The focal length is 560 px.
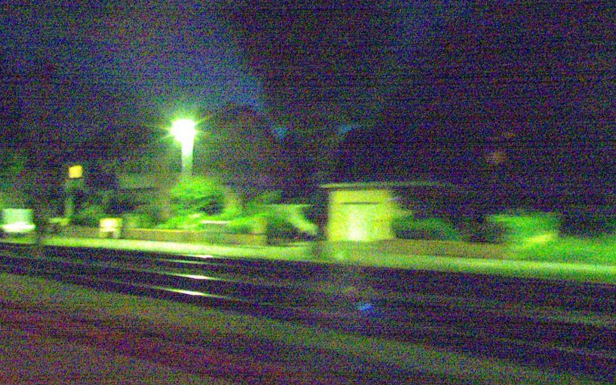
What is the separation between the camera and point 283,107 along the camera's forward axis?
626 inches

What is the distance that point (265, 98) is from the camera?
1633 centimetres

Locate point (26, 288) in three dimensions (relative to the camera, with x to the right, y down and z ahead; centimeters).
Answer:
(-541, 179, 1024)

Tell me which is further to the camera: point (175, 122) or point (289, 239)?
point (175, 122)

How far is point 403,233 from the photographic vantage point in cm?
2311

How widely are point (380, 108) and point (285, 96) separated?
2.92 m

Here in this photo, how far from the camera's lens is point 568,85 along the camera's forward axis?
101ft

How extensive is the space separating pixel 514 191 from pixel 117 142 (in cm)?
3332

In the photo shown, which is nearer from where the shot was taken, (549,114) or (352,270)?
(352,270)

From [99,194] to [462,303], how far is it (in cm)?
4351

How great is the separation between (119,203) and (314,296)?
38.6 meters

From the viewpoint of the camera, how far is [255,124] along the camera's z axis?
147 feet

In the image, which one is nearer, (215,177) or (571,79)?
(571,79)

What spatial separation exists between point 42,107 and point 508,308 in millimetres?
15114

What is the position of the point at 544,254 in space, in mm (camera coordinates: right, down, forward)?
(8217, 2130, 20217)

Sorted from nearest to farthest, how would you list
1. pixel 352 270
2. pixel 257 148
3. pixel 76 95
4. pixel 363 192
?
pixel 352 270, pixel 76 95, pixel 363 192, pixel 257 148

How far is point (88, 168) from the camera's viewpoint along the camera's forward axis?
162 ft

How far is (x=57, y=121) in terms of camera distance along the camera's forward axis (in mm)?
18016

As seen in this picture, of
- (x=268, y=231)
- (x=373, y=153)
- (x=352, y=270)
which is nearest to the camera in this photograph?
(x=352, y=270)

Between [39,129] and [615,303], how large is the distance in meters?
16.3

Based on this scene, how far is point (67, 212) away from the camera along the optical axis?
1586 inches

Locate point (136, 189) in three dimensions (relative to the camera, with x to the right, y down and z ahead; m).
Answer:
(-13.91, -0.23, 44.00)

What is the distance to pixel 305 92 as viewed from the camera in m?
15.7
